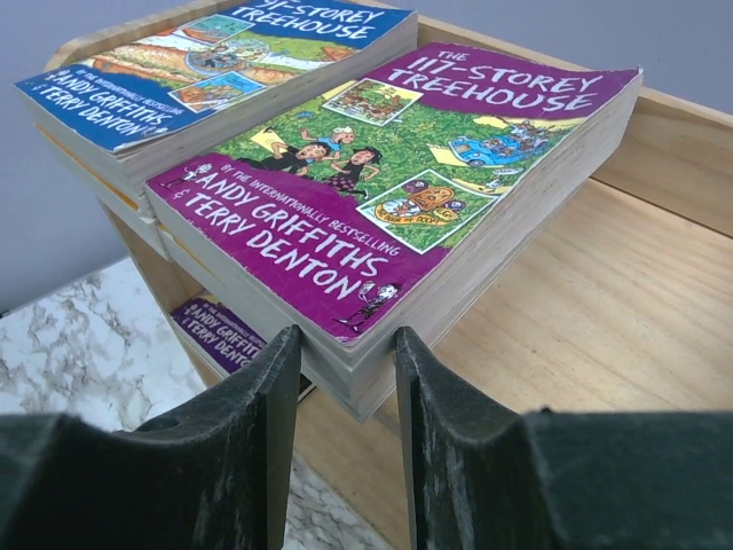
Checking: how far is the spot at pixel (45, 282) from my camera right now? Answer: Around 77.2 centimeters.
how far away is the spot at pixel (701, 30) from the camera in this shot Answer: Around 37.4 centimeters.
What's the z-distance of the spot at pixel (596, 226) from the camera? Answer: Around 23.5 centimeters.
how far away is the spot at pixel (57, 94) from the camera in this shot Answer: Around 23.1 centimeters.
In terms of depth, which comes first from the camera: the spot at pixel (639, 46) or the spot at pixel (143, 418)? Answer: The spot at pixel (639, 46).
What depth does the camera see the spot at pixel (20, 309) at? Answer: Around 72.7 centimeters.
